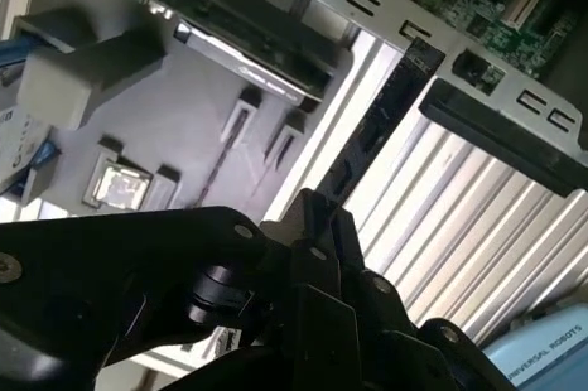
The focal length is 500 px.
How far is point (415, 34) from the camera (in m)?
0.181
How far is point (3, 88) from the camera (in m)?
0.273
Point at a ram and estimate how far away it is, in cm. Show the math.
Location: (376, 126)
Endpoints: (326, 196), (430, 47)
Size in the image = sqrt((430 - 326)**2 + (196 - 47)**2) = 182 px
Real size ~ 5.1 cm
Depth = focal length * real size / size in the image = 500 * 5.1 / 182 = 14.0 cm
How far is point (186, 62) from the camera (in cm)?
34.3
